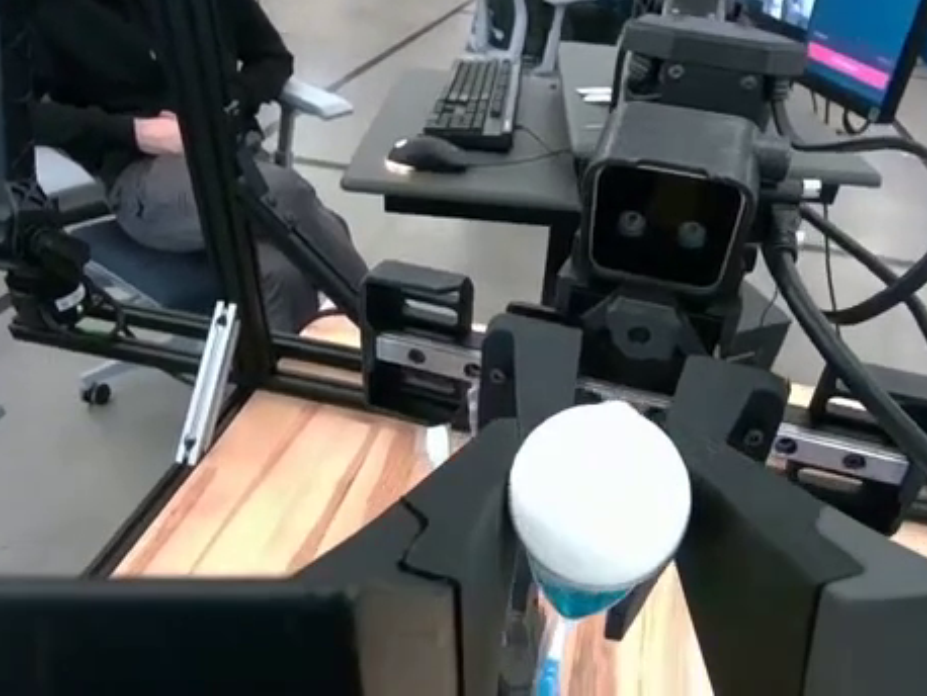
Input: How far the fingers are from the white cap (cm)?
Output: About 2.9 cm.
